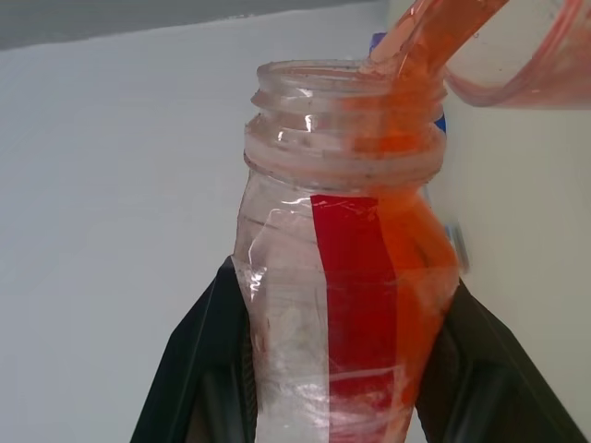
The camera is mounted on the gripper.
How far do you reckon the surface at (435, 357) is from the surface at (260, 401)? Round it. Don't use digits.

three centimetres

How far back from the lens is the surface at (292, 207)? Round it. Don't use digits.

six centimetres

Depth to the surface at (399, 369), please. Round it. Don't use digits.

six centimetres

